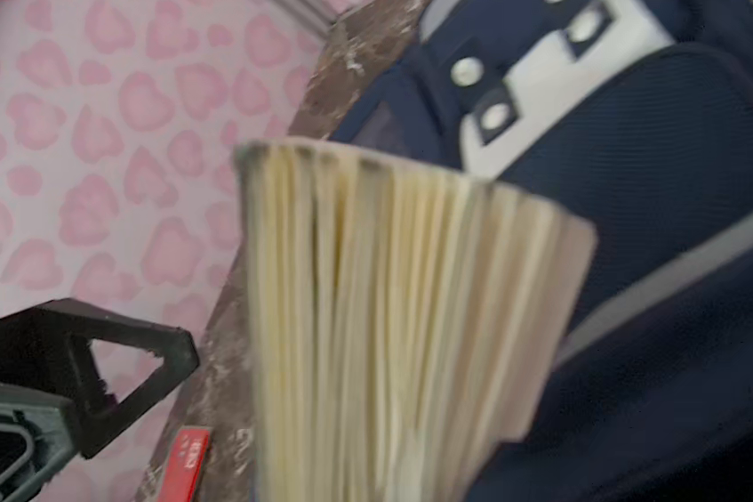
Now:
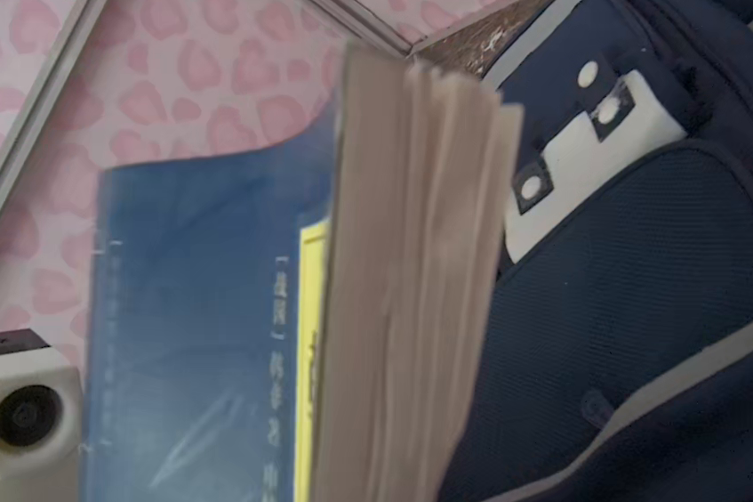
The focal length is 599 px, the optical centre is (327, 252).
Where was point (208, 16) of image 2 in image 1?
out of view
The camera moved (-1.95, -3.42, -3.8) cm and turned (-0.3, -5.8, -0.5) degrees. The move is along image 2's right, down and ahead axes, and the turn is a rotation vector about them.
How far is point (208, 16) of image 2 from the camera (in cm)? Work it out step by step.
In image 1: out of view, so can't triangulate
Estimated depth ≈ 81.6 cm
